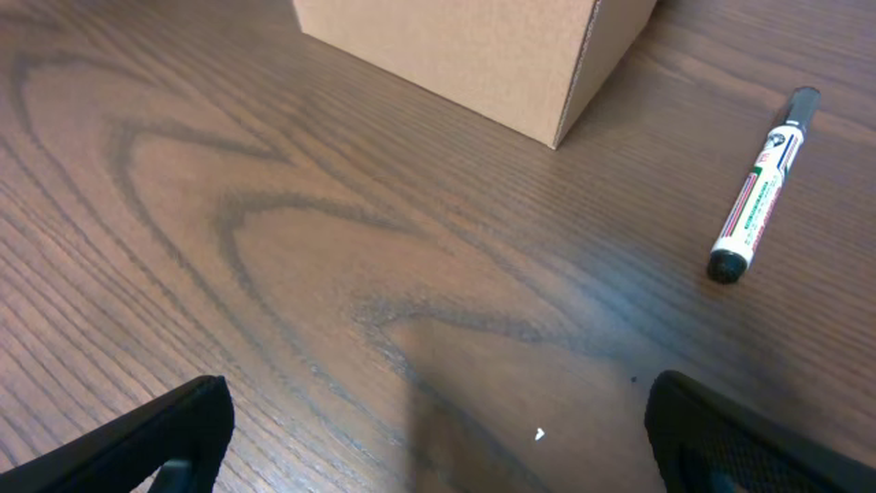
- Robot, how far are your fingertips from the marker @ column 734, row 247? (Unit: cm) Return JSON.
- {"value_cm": 16.7}
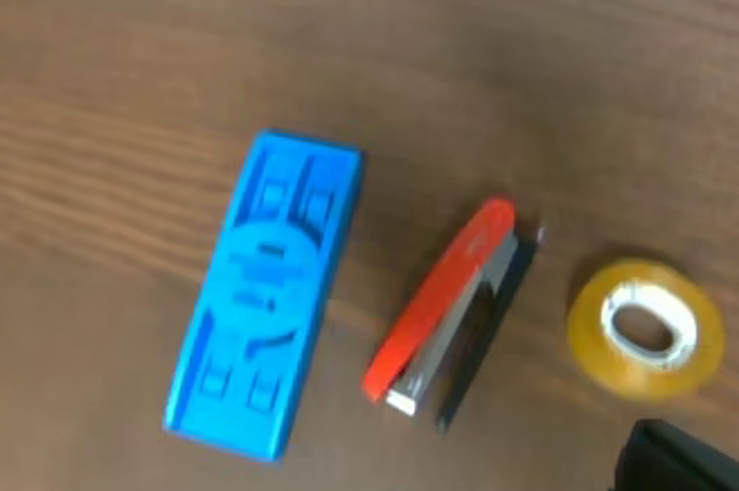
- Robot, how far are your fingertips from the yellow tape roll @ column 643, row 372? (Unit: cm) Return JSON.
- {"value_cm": 24.6}
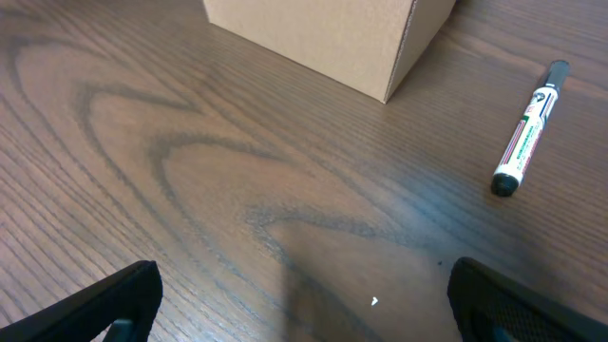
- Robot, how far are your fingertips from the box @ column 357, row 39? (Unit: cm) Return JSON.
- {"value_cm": 17.2}
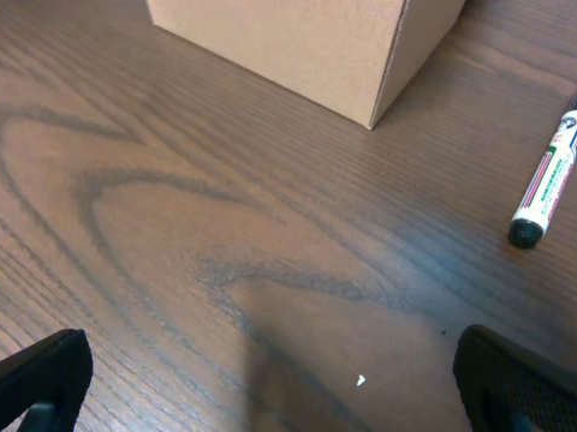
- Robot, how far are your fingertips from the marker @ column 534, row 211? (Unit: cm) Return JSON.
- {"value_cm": 16.9}
